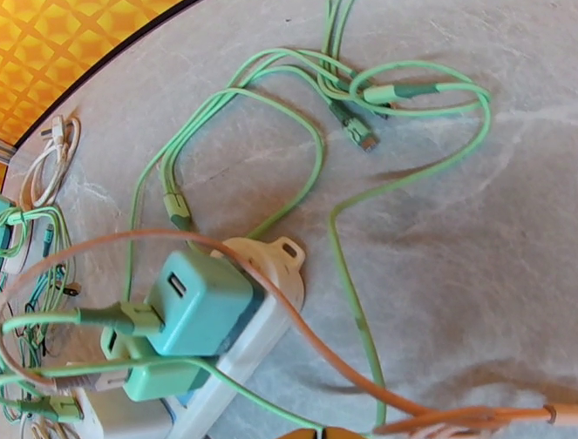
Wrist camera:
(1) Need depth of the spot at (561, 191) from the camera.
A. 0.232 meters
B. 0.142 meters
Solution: B
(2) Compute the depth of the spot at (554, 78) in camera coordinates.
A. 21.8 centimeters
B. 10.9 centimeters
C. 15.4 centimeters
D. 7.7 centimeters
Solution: C
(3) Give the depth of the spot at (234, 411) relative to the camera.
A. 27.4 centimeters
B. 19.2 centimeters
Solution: B
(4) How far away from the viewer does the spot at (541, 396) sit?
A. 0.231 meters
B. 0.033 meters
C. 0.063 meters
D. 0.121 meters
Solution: D
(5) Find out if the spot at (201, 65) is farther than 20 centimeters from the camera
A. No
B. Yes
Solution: B
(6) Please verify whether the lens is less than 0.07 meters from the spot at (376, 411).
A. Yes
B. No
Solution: B
